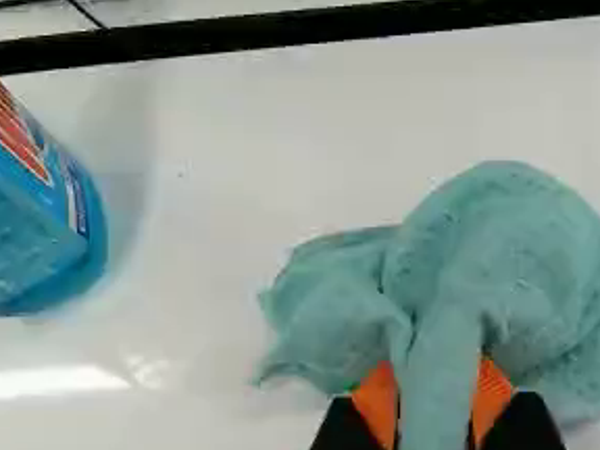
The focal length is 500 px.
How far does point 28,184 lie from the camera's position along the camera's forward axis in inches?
9.06

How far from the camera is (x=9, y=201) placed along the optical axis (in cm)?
22.4

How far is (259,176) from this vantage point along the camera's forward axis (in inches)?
11.29

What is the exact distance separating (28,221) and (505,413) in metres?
0.198

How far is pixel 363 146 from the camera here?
28.4 centimetres

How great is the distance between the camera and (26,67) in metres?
0.390

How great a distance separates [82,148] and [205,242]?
105mm

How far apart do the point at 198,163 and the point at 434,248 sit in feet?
0.552

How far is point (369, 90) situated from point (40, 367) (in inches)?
8.58

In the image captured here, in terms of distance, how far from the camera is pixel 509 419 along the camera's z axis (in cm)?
12.2

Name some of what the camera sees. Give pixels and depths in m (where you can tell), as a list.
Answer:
- clear bottle (5,215)
- towel (505,265): 0.156 m

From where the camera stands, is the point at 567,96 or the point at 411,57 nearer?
the point at 567,96

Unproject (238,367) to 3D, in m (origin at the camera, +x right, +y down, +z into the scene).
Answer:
(-0.026, 0.062, 0.224)

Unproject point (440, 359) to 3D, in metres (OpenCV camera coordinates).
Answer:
(0.039, 0.038, 0.134)

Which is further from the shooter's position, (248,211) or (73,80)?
(73,80)

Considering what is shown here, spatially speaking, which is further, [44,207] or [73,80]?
[73,80]

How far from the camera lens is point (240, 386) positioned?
0.718 feet

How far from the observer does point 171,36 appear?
1.219ft
